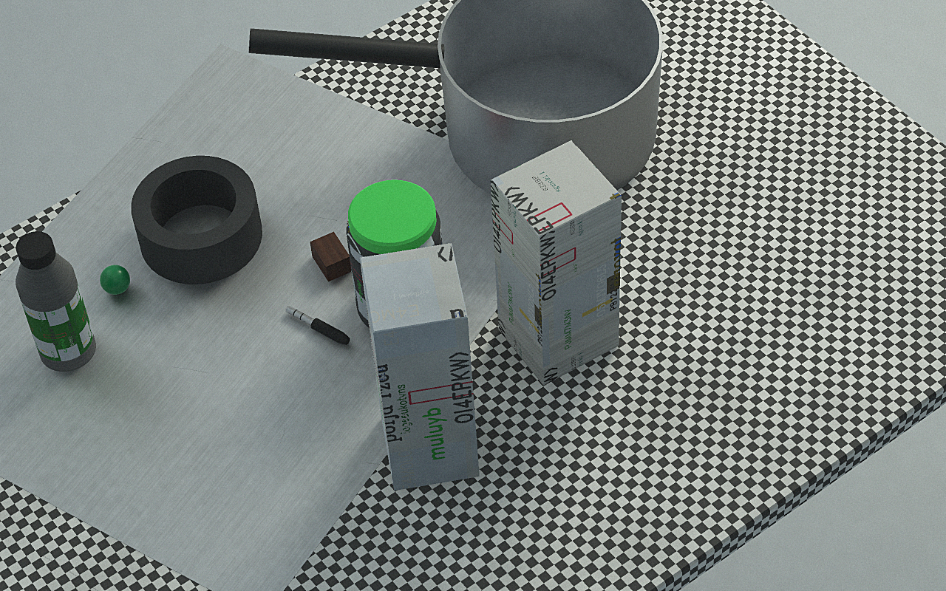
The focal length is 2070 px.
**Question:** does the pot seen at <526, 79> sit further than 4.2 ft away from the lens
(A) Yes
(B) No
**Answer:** A

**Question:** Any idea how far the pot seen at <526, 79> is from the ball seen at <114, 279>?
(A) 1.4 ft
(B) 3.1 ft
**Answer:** A

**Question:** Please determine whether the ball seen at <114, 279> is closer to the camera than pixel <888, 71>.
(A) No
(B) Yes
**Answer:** B

